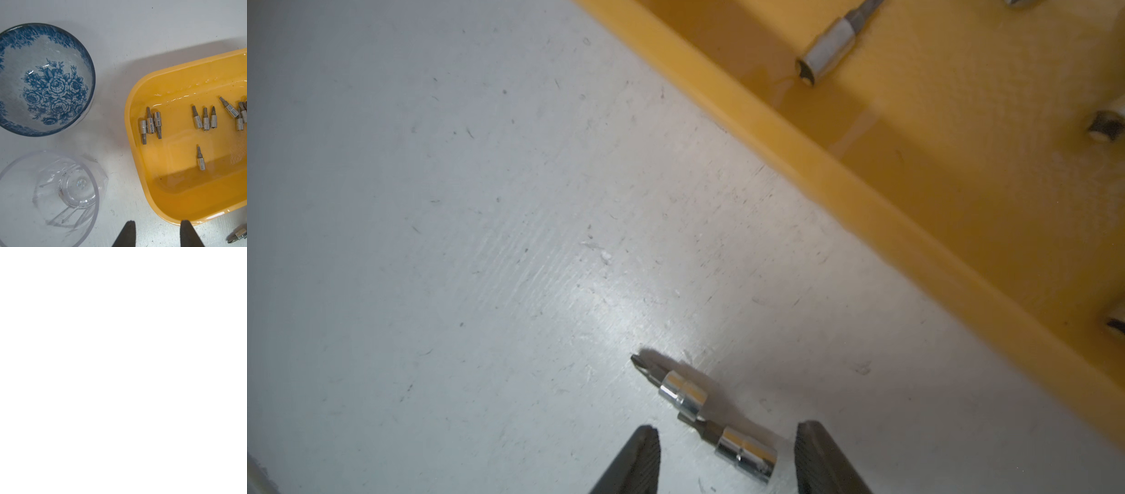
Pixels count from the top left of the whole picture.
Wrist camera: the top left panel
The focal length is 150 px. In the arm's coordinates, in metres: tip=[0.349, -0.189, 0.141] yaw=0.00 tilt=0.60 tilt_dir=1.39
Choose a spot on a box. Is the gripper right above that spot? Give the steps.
Box: at (178, 206)
Where the gripper would land: (134, 183)
Error right in the image ≈ 0.054 m
Error up in the image ≈ -0.022 m
Image right, in the arm's axes = (cos(yaw), sin(yaw)) = (cos(0.00), sin(0.00)) = (1.000, 0.000)
Image up, in the arm's axes = (-sin(yaw), cos(yaw)) = (0.000, 1.000)
Move = error right · image right + error up · image up = 0.054 · (1.000, 0.000) + (-0.022) · (0.000, 1.000) = (0.054, -0.022) m
New position = tip + move = (0.349, -0.189) + (0.054, -0.022) = (0.403, -0.211) m
Length of the move = √(0.054² + (-0.022)²) = 0.058 m
Lined up (within 0.02 m)? 0.058 ≥ 0.02, so no
